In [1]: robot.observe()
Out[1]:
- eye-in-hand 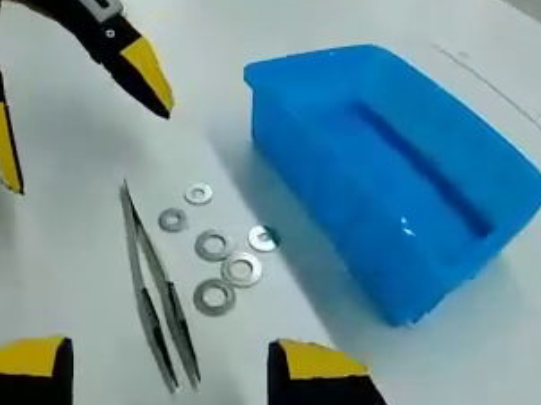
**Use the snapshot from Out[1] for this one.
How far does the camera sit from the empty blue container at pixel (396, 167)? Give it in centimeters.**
Around 25.0 cm

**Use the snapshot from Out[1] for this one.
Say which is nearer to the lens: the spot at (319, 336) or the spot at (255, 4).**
The spot at (319, 336)

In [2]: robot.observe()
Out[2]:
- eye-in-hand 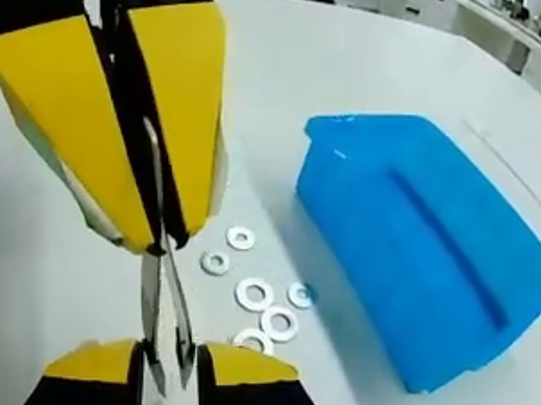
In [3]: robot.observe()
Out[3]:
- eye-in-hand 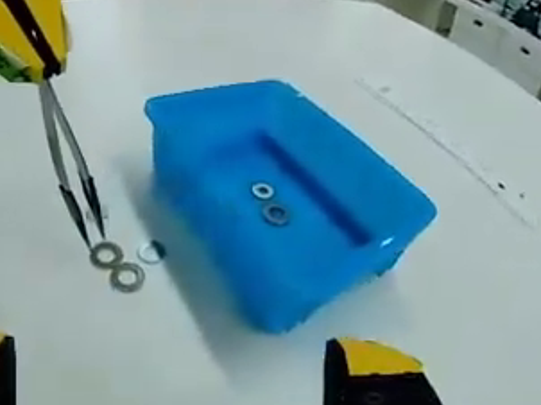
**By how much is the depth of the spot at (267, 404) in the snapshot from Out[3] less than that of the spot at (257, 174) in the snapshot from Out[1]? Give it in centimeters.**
6.8 cm

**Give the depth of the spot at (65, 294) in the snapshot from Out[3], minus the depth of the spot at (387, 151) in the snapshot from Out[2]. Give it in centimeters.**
-10.5 cm

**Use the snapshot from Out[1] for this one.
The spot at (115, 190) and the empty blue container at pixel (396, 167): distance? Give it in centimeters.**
Around 18.4 cm

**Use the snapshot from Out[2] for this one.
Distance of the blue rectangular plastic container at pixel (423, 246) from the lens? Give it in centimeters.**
Around 25.0 cm

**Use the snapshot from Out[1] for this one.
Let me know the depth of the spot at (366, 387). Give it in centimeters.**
Around 8.3 cm

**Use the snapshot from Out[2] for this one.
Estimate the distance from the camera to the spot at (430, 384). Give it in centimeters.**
Around 15.9 cm

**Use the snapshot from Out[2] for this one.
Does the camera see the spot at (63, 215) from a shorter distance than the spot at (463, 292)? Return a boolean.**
True

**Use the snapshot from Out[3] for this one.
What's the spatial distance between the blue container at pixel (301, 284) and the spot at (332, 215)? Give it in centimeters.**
Around 11.8 cm

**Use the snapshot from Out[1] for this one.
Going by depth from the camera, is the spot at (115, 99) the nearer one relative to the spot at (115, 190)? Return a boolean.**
False

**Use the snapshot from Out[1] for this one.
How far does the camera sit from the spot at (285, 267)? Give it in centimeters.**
Around 19.0 cm

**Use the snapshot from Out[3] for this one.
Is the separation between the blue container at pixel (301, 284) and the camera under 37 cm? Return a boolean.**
True

